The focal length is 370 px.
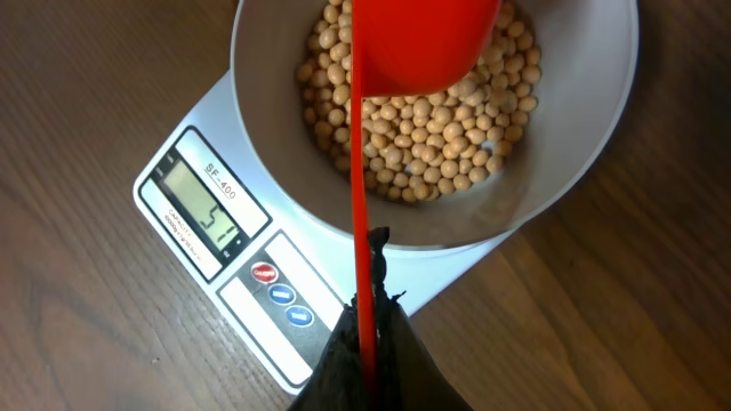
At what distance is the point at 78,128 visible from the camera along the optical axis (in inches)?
9.09

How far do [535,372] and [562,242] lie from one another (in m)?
0.068

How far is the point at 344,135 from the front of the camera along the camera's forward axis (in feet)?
0.491

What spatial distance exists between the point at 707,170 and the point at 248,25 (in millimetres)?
209

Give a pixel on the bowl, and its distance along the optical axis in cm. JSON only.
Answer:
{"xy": [571, 148], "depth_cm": 11.4}

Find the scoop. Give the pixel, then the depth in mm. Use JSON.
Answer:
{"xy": [423, 46], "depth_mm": 86}

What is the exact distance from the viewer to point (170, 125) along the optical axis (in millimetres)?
219

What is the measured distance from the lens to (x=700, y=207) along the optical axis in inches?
6.78

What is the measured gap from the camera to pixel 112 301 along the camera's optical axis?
23.1cm

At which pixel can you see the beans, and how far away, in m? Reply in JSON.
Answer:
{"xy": [434, 136], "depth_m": 0.146}

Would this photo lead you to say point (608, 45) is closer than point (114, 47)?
Yes

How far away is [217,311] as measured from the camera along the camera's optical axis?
219 millimetres

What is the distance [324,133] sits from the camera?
0.496 ft

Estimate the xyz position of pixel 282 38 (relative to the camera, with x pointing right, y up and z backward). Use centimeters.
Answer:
(-3.0, 6.2, -13.8)

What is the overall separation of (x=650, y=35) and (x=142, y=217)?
0.289 meters

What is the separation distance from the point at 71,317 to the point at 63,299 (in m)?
0.013

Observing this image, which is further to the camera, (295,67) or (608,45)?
(295,67)

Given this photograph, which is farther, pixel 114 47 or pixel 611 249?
pixel 114 47

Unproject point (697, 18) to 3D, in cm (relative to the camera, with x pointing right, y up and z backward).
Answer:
(15.5, 8.5, -17.0)

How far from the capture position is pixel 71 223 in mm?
235
